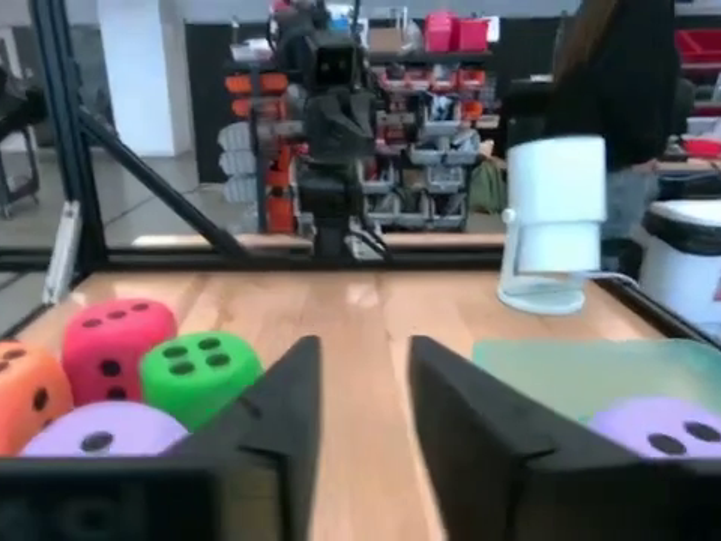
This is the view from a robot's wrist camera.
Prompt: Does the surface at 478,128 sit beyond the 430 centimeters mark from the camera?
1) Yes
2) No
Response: 2

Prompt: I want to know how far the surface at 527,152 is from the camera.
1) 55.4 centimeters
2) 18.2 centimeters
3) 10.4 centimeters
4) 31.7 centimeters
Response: 1

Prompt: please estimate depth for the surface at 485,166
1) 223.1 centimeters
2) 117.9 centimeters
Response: 1

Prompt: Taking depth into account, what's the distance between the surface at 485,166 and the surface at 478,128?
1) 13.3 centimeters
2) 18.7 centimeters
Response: 2

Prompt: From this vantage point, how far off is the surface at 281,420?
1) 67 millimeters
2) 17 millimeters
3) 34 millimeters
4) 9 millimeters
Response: 1

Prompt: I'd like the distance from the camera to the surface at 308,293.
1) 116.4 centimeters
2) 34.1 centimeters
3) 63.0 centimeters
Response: 3

